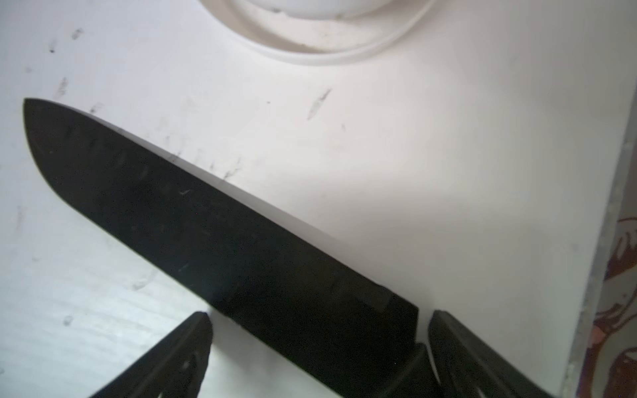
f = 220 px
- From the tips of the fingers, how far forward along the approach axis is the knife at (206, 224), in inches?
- 0.7 inches
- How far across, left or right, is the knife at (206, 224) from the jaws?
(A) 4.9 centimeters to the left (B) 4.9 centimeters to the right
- (A) 4.9 centimeters to the left
